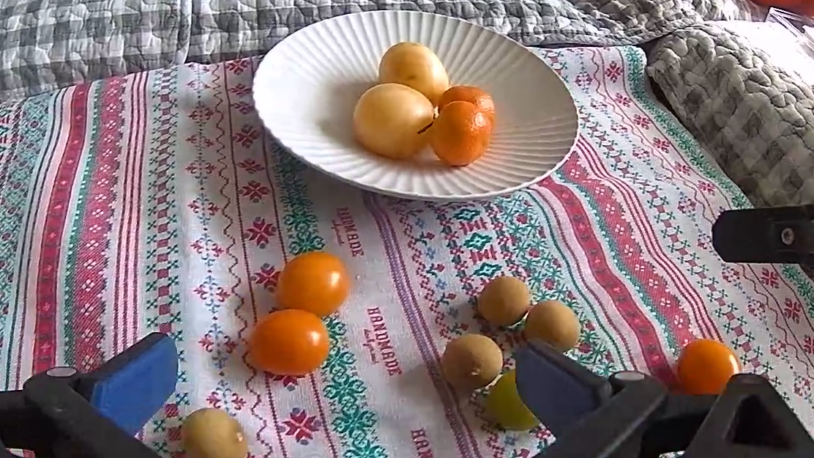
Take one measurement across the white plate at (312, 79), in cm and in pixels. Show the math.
True size ≈ 20.6 cm
Edge pixels: (253, 88), (578, 122)
Apparent size = √((578 − 253)² + (122 − 88)²) = 327 px
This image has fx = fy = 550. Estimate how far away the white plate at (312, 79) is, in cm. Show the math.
Depth = focal length × true size / apparent size = 550 × 20.6 / 327 = 34.6 cm
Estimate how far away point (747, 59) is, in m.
0.364
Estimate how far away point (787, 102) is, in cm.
33.1
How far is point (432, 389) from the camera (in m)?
0.240
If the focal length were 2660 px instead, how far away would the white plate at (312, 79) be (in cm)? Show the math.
Depth = focal length × true size / apparent size = 2660 × 20.6 / 327 = 167.6 cm
